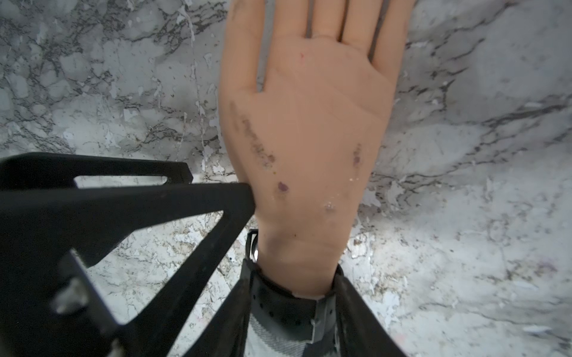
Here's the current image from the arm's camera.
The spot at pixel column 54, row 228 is 0.108 m above the work surface.
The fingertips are 0.052 m off the work surface.
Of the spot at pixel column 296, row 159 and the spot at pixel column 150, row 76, the spot at pixel column 296, row 159 is higher.
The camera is 0.133 m above the work surface.
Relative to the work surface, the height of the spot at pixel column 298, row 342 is 0.053 m.
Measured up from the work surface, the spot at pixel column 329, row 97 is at 0.035 m.
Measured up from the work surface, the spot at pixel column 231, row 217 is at 0.062 m.
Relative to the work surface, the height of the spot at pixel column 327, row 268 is 0.042 m.
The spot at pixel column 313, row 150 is 0.042 m above the work surface.
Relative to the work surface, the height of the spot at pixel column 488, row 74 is 0.000 m.
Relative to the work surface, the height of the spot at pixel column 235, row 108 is 0.053 m.
